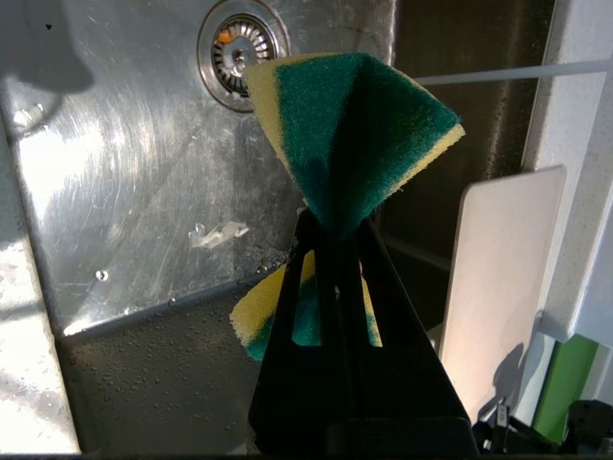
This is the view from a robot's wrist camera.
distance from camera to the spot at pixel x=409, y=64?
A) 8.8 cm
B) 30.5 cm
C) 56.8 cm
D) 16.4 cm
C
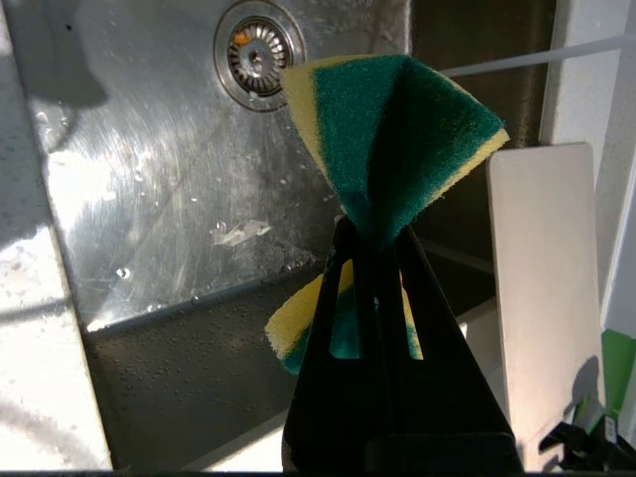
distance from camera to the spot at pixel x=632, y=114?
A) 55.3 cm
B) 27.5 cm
A
